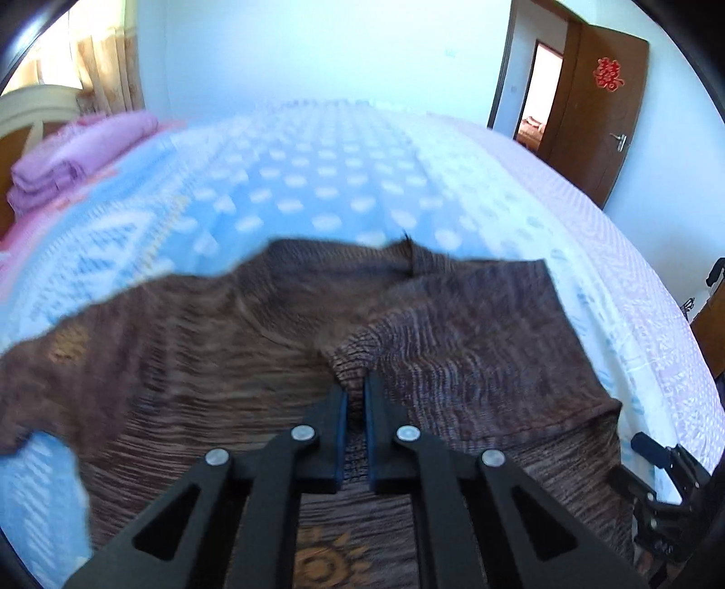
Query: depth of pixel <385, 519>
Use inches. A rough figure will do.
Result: 5 in, roughly.
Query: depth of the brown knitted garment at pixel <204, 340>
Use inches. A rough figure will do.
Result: 7 in, roughly.
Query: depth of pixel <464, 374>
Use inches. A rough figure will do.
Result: 6 in, roughly.
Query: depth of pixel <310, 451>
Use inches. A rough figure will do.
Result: 3 in, roughly.
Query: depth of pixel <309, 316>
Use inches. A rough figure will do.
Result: 8 in, roughly.
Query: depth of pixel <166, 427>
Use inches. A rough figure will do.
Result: 5 in, roughly.
